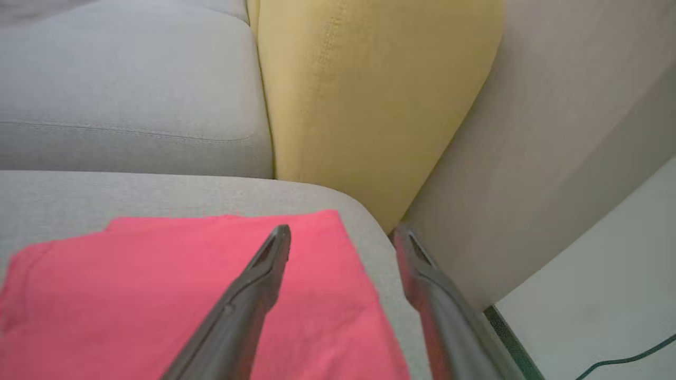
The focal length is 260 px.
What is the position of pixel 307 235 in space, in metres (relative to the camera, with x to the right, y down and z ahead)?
(-0.033, 0.026, 0.276)

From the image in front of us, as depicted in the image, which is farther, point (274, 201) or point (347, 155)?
point (347, 155)

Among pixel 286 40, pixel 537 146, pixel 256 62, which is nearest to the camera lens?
pixel 537 146

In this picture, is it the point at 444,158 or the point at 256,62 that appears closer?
the point at 444,158

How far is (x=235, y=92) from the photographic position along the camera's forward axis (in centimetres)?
55.5

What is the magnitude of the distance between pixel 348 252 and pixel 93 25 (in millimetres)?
799

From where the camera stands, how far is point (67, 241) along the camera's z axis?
200 millimetres

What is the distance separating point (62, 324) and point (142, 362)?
5.9 cm

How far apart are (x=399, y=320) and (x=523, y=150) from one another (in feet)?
1.077

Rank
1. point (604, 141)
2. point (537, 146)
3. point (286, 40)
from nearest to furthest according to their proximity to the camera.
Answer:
point (604, 141) → point (537, 146) → point (286, 40)

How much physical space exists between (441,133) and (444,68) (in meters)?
0.109

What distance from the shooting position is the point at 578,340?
50.1cm

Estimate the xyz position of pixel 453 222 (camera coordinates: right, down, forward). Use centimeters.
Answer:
(22.3, 2.3, 50.5)

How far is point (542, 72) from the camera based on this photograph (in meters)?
0.355

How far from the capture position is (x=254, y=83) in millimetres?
641

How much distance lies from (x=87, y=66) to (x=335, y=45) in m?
0.445

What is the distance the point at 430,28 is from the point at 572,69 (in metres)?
0.192

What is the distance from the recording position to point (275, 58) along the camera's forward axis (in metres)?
0.561

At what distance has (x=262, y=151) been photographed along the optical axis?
0.498 metres

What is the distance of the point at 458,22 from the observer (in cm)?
33.4

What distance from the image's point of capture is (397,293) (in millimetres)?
268

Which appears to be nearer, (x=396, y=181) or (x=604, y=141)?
(x=604, y=141)

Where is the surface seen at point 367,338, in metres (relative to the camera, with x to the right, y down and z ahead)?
(0.023, 0.098, 0.201)
